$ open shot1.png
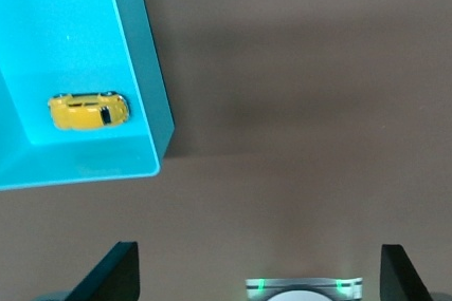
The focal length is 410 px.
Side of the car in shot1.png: left.
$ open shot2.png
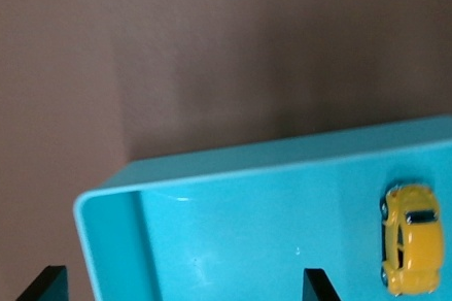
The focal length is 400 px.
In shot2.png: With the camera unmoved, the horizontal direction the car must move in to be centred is left.
